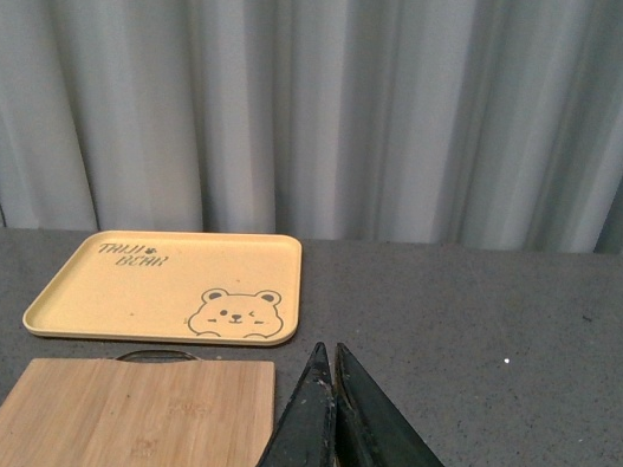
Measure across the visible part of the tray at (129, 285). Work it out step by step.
Actual span ≈ 31.4 cm
Edge pixels: (48, 283), (298, 290)
Apparent span = sqrt((298 - 48)^2 + (290 - 283)^2) = 250 px
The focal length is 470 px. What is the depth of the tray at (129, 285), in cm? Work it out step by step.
Distance = focal length * actual span / apparent span = 470 * 31.4 / 250 = 59.0 cm
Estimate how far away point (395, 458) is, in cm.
6.7
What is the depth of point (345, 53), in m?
0.59
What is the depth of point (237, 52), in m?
0.59
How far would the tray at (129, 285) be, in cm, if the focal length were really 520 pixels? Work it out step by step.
Distance = focal length * actual span / apparent span = 520 * 31.4 / 250 = 65.3 cm
